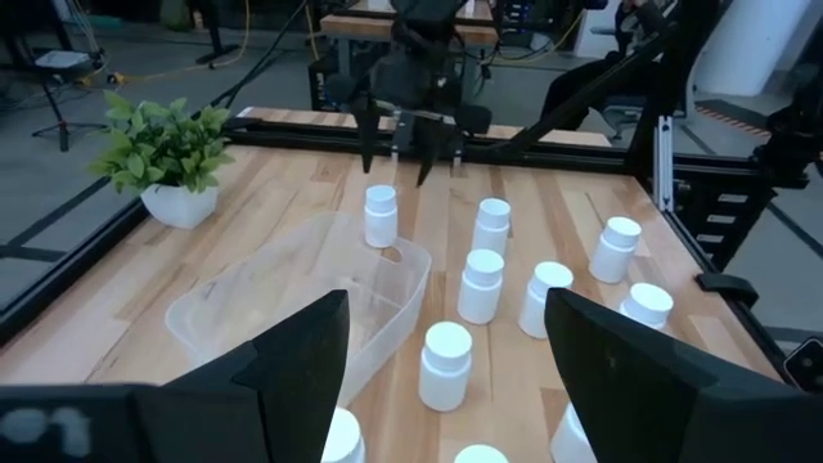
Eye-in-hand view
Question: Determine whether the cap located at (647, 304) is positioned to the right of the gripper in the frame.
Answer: Yes.

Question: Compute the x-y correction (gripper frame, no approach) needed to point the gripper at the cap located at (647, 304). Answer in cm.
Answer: You'd move 19.2 centimeters right and 12.4 centimeters down.

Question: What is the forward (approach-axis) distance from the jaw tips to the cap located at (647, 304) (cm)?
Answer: Roughly 22.3 centimeters ahead of the tips.

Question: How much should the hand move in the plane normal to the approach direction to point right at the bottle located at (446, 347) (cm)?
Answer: Go 1.4 centimeters right and 13.1 centimeters down.

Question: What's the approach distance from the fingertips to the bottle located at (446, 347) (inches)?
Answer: 6.7 inches from the fingertips.

